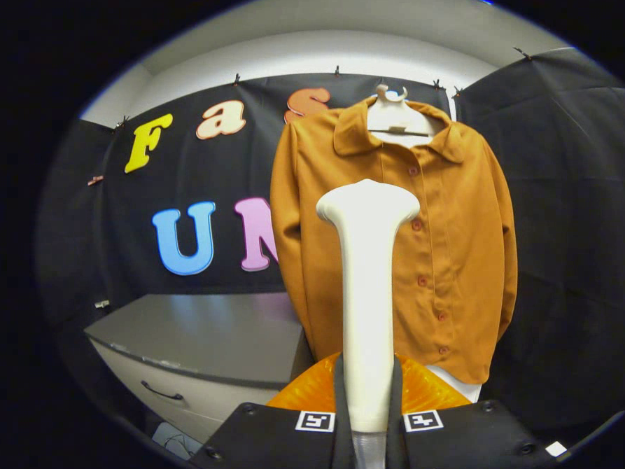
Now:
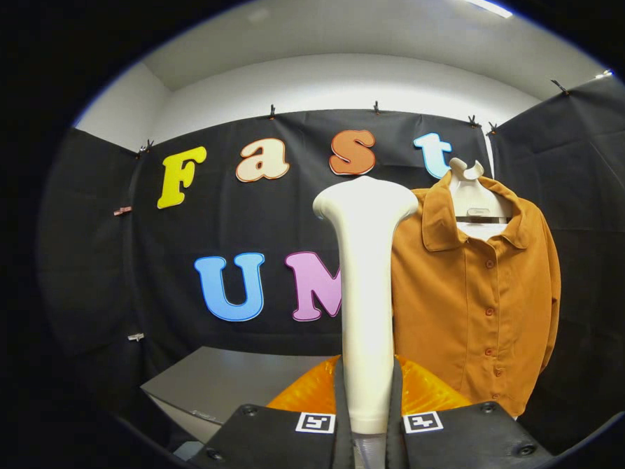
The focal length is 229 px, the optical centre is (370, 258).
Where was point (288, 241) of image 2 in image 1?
[238, 188]
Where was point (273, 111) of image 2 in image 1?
[237, 79]
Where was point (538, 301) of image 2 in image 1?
[483, 225]
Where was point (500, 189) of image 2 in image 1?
[429, 109]
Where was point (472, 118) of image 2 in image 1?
[436, 82]
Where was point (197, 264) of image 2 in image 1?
[155, 218]
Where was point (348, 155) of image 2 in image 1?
[302, 109]
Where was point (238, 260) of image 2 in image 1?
[191, 210]
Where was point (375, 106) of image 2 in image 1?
[336, 69]
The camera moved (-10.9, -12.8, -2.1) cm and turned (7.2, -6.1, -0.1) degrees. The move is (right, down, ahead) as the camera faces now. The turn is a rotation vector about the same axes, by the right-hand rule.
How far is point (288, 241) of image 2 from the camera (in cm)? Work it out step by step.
Same point in image 1: (238, 188)
Lens distortion: too large to triangulate
Depth: about 84.5 cm
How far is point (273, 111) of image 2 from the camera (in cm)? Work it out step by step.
Same point in image 1: (237, 79)
Lens distortion: too large to triangulate
Depth: about 81.4 cm
